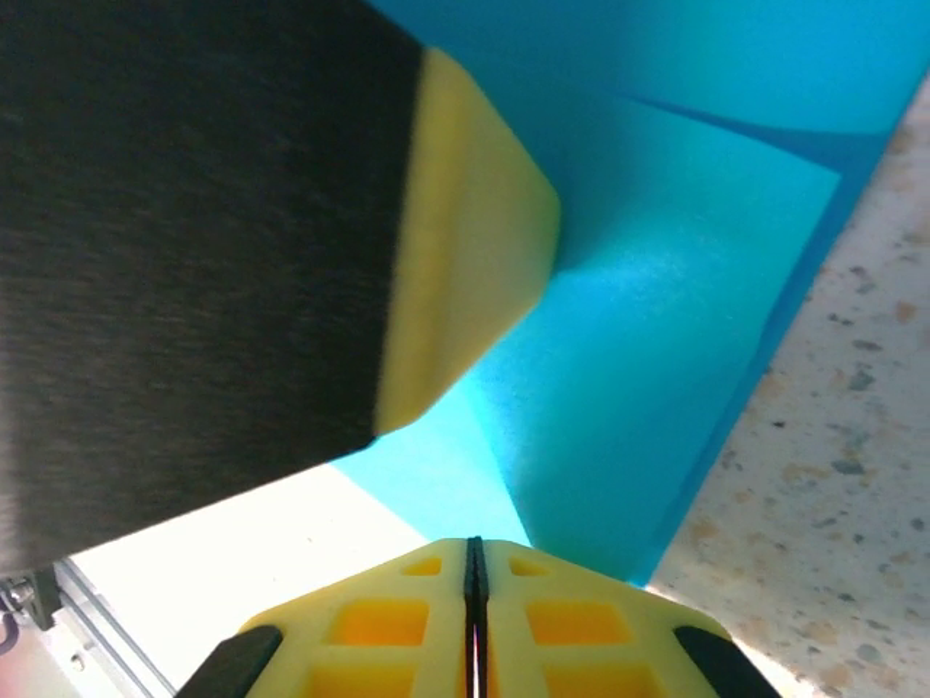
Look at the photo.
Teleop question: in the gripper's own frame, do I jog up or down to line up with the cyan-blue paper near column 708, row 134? up
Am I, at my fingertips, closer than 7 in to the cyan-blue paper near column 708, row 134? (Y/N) Y
